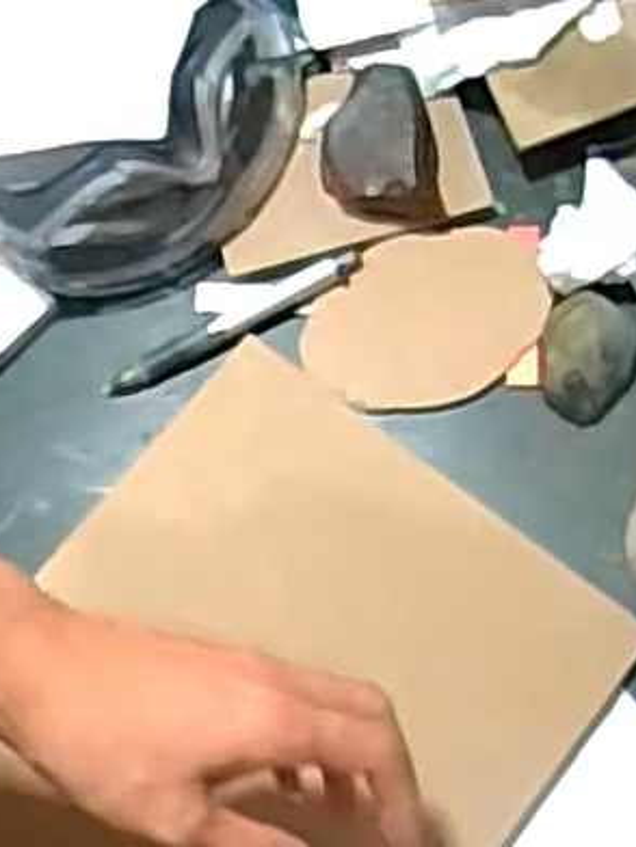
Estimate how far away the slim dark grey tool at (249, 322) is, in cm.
66.0
